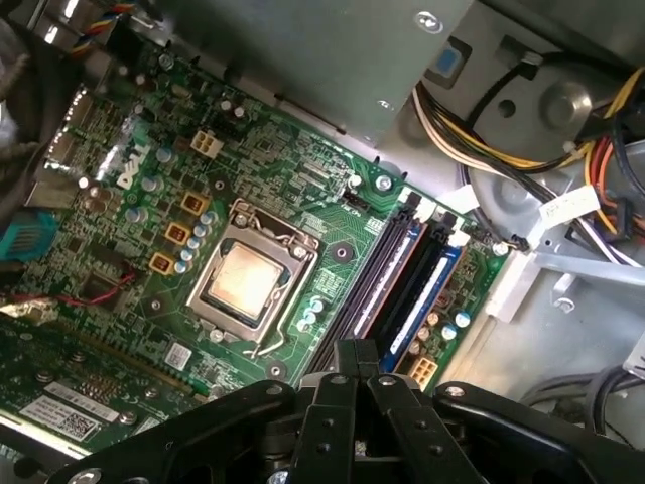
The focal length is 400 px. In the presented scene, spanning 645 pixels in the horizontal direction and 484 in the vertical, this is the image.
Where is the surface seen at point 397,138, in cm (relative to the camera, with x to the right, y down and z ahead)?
(4.1, -6.0, 22.1)

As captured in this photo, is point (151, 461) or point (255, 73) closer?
point (151, 461)

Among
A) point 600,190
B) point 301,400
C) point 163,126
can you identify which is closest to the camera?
point 301,400

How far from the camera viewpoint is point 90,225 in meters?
0.216

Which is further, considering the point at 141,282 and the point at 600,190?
the point at 141,282

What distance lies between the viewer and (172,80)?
0.691 feet

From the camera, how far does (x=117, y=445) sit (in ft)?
0.272

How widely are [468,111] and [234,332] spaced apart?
17.7cm

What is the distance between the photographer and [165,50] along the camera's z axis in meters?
0.209

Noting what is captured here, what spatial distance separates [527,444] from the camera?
90 millimetres

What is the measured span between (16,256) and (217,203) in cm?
10.4

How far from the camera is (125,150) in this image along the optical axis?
0.214 metres

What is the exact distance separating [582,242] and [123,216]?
9.90 inches

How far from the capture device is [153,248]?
8.53 inches

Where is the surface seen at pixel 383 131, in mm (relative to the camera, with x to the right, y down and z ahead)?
(27, -52, 179)

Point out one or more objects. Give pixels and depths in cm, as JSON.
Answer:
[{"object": "square silver processor", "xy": [243, 283], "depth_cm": 21.2}]

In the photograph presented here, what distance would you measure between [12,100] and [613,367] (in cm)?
29.8

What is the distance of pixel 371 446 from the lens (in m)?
0.113
